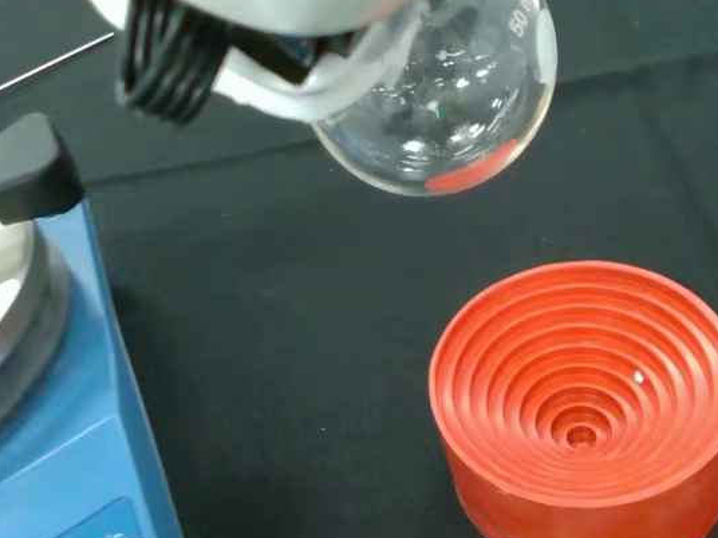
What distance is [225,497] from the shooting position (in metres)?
0.312

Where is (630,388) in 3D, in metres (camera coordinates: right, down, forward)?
(0.095, 0.042, 0.283)

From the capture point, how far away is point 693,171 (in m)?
0.381

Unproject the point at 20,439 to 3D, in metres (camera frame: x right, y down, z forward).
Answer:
(-0.112, 0.057, 0.277)

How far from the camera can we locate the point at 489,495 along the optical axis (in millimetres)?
251

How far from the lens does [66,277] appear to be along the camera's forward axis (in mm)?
317

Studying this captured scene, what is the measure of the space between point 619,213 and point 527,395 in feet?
0.412

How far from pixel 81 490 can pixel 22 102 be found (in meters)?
0.394

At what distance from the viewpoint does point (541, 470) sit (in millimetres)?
256

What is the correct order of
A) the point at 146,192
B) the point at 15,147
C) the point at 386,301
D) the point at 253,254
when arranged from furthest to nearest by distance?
the point at 146,192 > the point at 253,254 > the point at 386,301 > the point at 15,147

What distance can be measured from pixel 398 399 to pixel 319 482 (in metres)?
0.046

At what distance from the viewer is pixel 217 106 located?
20.23 inches

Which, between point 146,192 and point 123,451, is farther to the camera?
point 146,192

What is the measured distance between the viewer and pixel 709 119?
1.327 feet

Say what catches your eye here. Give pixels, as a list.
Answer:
- bulb (442, 101)

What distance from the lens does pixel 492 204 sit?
39.6cm

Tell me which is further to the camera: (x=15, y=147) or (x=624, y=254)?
(x=624, y=254)

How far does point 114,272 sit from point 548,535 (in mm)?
264
